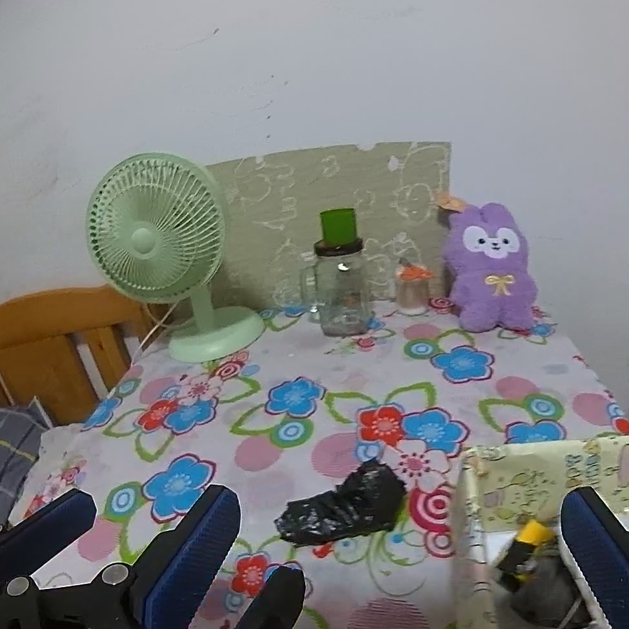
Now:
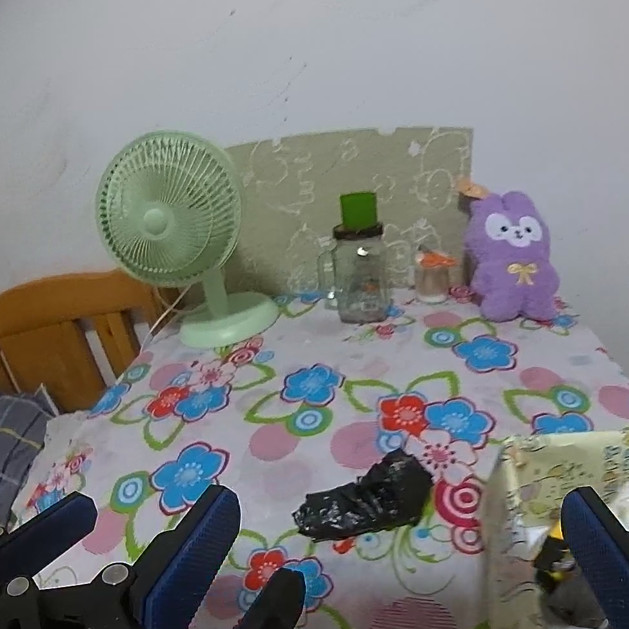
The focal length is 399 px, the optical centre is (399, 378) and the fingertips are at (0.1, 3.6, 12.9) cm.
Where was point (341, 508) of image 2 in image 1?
[320, 515]
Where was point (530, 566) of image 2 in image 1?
[490, 568]
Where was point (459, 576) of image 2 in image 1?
[430, 578]
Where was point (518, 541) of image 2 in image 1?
[474, 545]
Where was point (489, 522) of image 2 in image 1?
[456, 528]
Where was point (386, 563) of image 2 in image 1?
[362, 566]
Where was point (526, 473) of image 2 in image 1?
[490, 481]
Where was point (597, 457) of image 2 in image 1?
[558, 465]
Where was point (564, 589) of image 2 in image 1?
[526, 590]
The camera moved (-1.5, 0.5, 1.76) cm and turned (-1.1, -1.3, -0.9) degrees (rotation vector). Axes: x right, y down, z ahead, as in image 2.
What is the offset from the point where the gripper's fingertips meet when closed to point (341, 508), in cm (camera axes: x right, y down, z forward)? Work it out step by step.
In image 1: (320, 515)
Lens distortion: too large to triangulate
Depth by eye ~ 28.1 cm
Right of the camera ~ -4.2 cm
Down from the camera ~ 9.6 cm
Offset = (right, down, depth) - fingertips = (-4.2, 9.6, 28.1) - (0.1, 3.6, 12.9) = (-4.3, 6.0, 15.2) cm
Between the fingers? no
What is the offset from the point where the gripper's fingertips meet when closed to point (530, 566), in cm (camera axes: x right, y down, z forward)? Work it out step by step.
In image 1: (490, 568)
Lens distortion: too large to triangulate
Depth by eye ~ 15.9 cm
Right of the camera ~ 5.9 cm
Down from the camera ~ 8.5 cm
Offset = (right, down, depth) - fingertips = (5.9, 8.5, 15.9) - (0.1, 3.6, 12.9) = (5.8, 4.9, 3.0) cm
Between the fingers? no
